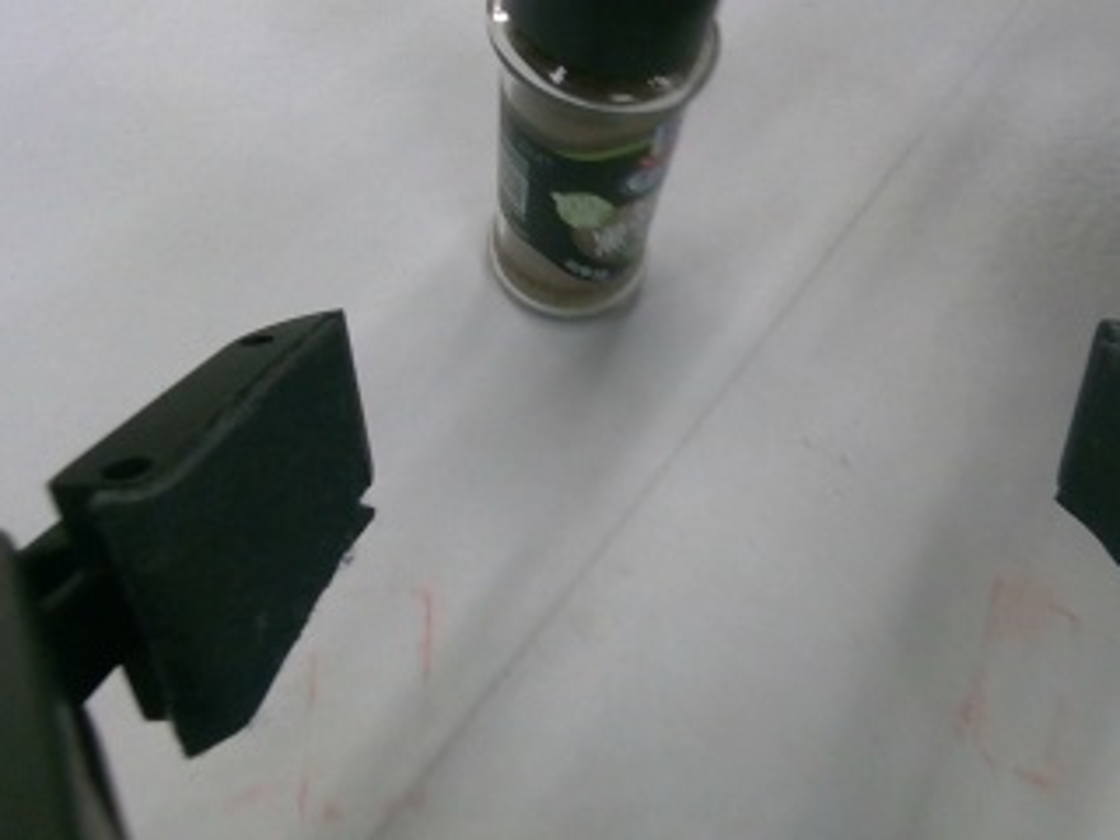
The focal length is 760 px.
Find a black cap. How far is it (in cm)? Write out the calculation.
Position in the image: (621, 40)
Opposite edges: (530, 40), (701, 40)
Span in the image = 701 - 530 = 171 px
Actual span ≈ 2.8 cm
Depth = focal length · actual span / span in the image = 760 · 2.8 / 171 = 12.4 cm
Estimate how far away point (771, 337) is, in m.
0.21
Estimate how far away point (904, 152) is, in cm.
25.0
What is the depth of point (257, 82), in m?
0.21
